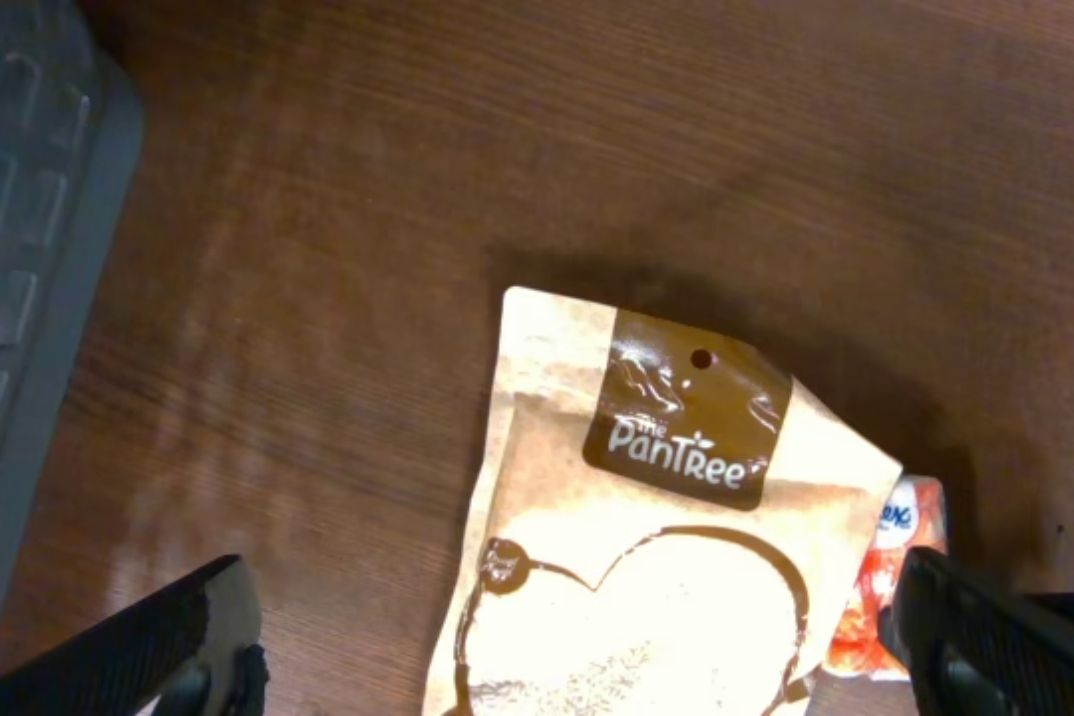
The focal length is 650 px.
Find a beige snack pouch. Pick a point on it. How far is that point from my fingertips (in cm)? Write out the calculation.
Where the fingertips would meet: at (574, 588), depth ≈ 9.5 cm
Beige snack pouch: at (683, 490), depth ≈ 24.6 cm
Forward = object depth − fingertip depth = 24.6 − 9.5 = 15.1 cm
Right of the fingertips ≈ 4.0 cm
Down from the fingertips ≈ 1.6 cm
Straight-line distance = √(forward² + right² + down²) = √(15.1² + 4.0² + 1.6²) = 15.7 cm
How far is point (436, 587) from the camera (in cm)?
27.1
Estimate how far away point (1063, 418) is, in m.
0.267
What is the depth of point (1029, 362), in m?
0.268
